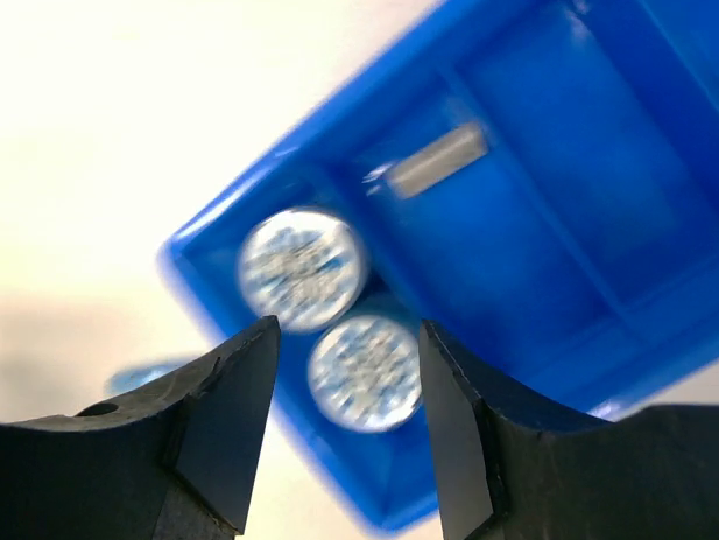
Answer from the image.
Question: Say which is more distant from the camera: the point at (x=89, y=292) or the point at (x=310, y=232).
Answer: point at (x=89, y=292)

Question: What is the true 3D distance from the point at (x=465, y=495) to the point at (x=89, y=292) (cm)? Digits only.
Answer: 35.0

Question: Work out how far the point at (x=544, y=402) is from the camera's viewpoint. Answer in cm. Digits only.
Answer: 8.1

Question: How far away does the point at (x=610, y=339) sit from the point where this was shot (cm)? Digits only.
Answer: 25.1

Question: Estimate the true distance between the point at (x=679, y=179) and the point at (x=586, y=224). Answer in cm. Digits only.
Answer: 5.5

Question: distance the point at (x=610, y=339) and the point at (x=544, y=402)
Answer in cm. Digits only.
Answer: 20.0

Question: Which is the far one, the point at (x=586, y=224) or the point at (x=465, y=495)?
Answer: point at (x=586, y=224)

